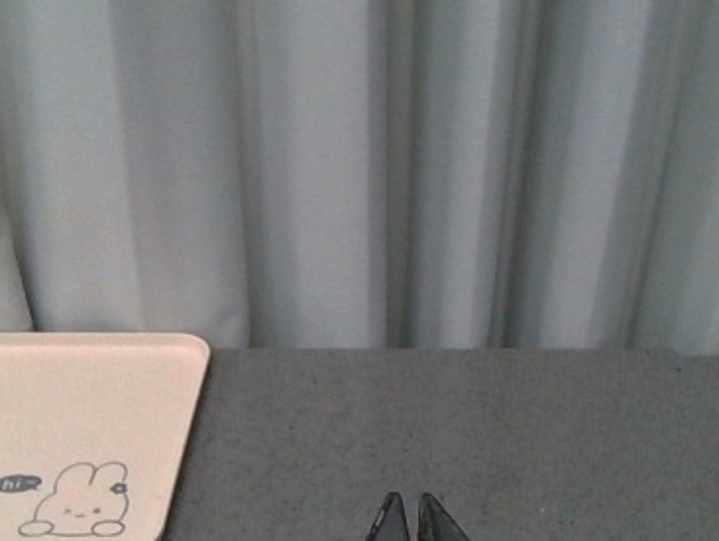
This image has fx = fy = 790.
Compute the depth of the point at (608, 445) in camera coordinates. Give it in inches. The camera is 23 in from the point at (608, 445).
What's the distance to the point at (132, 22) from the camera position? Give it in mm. It's about 560 mm away.
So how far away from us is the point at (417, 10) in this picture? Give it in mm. 612 mm or so.
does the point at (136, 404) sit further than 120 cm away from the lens no
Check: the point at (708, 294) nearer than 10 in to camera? no
